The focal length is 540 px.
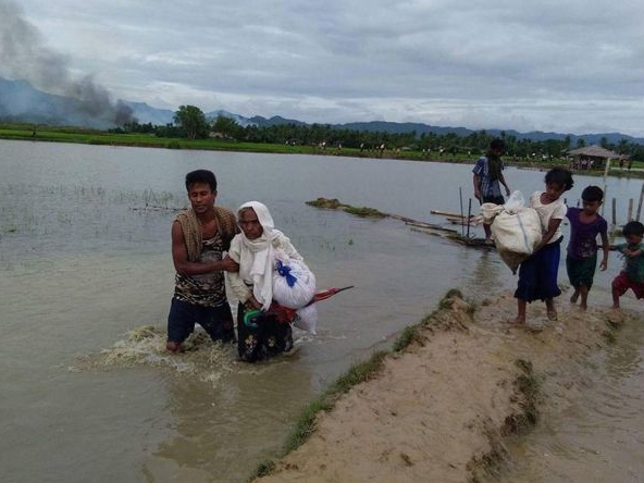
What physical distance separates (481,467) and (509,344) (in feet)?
7.93

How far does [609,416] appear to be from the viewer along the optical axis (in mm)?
4192

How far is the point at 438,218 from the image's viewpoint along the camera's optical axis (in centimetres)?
1968

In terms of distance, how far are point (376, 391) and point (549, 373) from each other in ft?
5.84

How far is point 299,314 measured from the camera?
4.88 meters

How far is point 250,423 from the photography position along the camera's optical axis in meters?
3.92

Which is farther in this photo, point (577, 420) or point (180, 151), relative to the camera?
point (180, 151)

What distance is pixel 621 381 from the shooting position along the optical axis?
194 inches

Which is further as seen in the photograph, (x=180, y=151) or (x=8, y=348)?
(x=180, y=151)

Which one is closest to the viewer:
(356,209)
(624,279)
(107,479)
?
(107,479)

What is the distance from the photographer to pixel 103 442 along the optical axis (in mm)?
3598

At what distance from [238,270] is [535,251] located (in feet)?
10.4

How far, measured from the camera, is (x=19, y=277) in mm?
7531

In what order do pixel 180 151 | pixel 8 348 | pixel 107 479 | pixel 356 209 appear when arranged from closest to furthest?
pixel 107 479 → pixel 8 348 → pixel 356 209 → pixel 180 151

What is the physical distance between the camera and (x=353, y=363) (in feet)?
16.7

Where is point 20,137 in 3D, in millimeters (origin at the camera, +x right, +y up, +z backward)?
(-27372, 9416, -48517)

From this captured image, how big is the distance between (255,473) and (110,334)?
314 centimetres

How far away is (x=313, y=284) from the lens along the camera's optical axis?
483cm

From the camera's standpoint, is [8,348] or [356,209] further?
[356,209]

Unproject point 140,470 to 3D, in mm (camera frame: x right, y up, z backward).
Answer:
(-1113, -1407, -3308)

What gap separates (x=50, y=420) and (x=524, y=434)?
334 centimetres

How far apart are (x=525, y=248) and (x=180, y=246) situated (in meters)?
3.44

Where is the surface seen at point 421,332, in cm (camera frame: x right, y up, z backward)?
(95, -87, -524)
